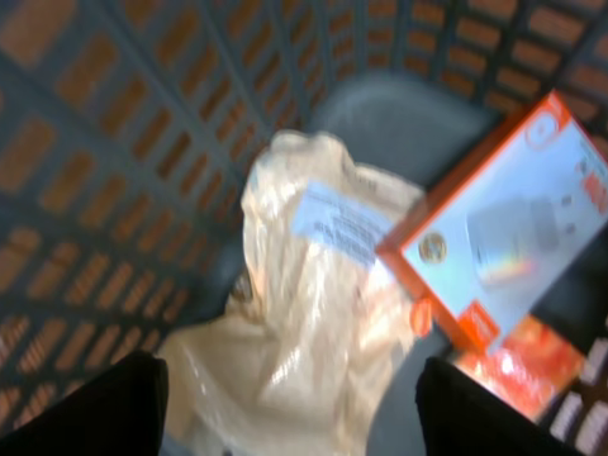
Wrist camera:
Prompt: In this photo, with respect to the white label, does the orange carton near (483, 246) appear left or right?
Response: right

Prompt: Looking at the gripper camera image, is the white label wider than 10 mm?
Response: yes

